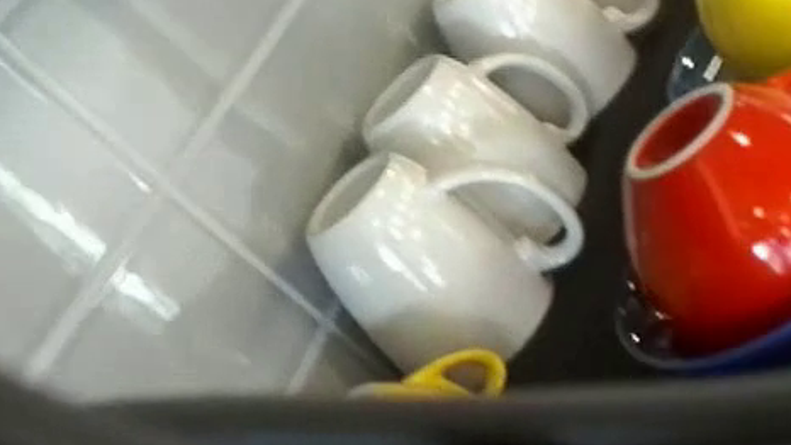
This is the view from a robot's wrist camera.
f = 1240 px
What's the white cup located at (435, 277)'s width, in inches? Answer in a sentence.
The true width of the white cup located at (435, 277) is 4.5 in.
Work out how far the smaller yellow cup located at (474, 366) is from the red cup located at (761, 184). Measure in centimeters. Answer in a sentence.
Measured point to point, the smaller yellow cup located at (474, 366) and the red cup located at (761, 184) are 17.6 cm apart.
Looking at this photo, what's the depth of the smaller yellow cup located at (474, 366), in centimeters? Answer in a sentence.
The distance between the lens and the smaller yellow cup located at (474, 366) is 54.2 cm.
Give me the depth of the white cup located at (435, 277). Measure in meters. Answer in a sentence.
The z-distance from the camera to the white cup located at (435, 277) is 0.565 m.
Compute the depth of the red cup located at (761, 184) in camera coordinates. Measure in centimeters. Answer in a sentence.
Relative to the camera, the red cup located at (761, 184) sits at a depth of 39.9 cm.
